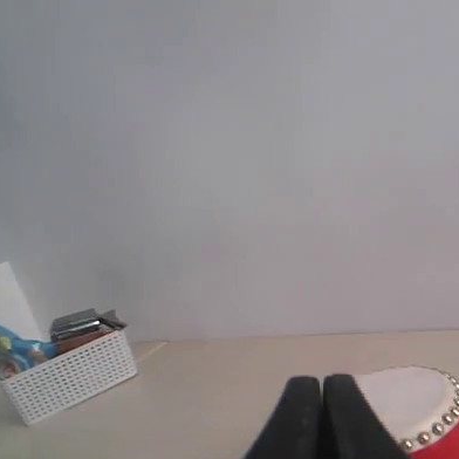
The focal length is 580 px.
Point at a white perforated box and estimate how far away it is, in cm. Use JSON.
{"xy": [47, 389], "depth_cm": 91.1}
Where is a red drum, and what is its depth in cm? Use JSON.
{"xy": [422, 404], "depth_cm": 42.1}
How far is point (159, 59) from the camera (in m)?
0.807
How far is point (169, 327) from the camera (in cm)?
106.5
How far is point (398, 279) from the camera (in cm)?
76.8
